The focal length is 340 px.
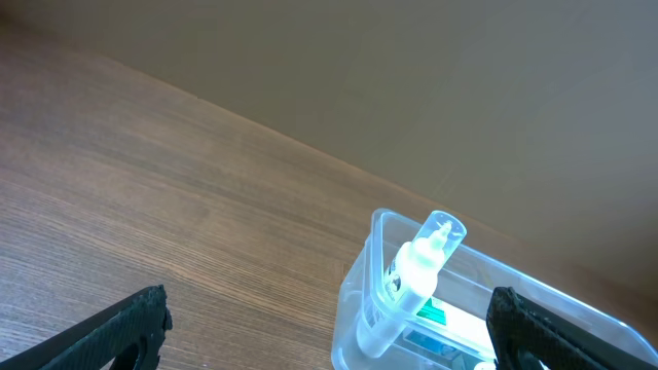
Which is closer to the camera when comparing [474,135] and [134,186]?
[134,186]

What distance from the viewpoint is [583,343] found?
62mm

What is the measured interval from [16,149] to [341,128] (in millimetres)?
435

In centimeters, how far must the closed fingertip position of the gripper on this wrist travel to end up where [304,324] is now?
22.1

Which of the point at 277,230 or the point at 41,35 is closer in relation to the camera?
the point at 277,230

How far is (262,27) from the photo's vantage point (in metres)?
0.525

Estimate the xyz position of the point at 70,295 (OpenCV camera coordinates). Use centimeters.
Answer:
(-18.1, 7.7, 23.1)

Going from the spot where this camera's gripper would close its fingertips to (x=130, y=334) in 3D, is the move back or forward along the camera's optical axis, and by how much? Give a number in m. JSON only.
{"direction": "back", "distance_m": 0.017}

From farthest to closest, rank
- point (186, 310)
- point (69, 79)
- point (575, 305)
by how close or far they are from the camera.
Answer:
point (69, 79), point (575, 305), point (186, 310)

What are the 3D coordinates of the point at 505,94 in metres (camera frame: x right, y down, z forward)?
(0.294, -0.153, 0.554)

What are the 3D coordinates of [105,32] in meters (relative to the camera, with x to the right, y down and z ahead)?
(-0.368, -0.252, 0.542)

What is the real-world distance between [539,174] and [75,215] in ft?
2.306

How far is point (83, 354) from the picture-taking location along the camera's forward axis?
6.4 centimetres

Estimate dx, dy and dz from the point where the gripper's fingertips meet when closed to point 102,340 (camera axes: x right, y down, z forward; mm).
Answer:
(-47, -1, -26)

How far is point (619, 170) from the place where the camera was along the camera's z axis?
0.609 meters

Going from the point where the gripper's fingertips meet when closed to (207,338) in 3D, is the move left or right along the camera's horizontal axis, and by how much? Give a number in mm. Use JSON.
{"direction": "left", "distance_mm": 90}

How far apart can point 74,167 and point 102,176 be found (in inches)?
1.02

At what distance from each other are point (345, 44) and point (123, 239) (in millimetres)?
419

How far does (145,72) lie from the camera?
1.872 ft

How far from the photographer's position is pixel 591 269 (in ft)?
2.401

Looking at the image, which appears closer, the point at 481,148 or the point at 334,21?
the point at 334,21

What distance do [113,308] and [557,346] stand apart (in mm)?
97

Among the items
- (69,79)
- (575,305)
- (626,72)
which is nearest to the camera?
(575,305)

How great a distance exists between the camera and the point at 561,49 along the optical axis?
514 mm

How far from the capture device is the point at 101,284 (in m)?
0.246

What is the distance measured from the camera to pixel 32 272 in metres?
0.233

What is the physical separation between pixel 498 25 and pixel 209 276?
530mm
